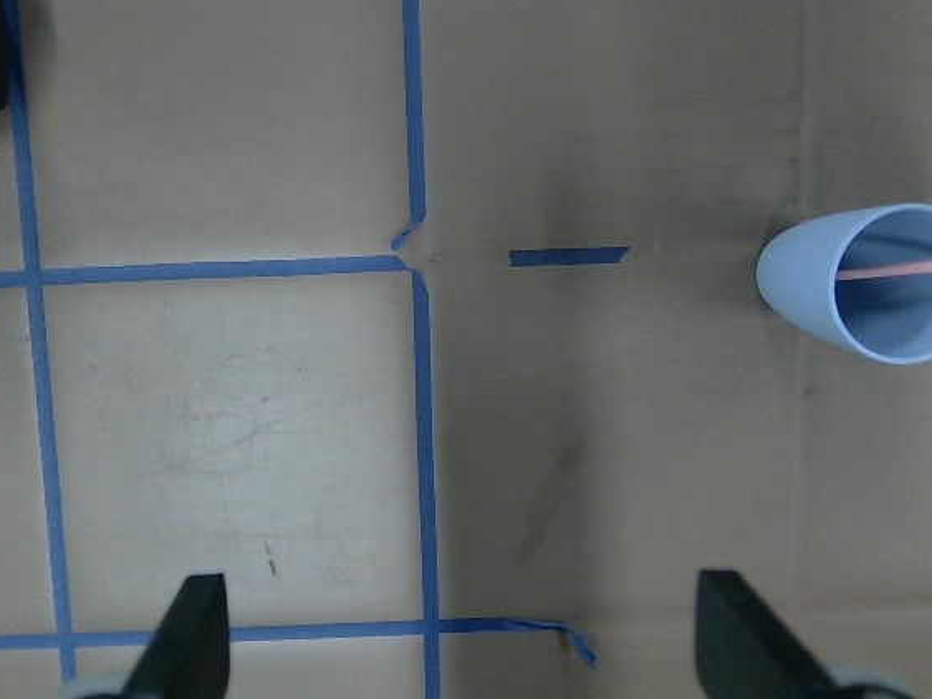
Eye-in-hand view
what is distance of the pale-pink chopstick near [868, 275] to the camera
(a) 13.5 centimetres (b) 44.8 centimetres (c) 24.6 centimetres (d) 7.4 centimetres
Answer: b
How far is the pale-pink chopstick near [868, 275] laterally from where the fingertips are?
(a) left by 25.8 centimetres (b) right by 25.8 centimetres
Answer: b
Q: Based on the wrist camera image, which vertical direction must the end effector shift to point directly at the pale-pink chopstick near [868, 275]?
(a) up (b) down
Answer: a
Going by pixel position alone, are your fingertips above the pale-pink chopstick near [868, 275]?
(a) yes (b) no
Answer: b
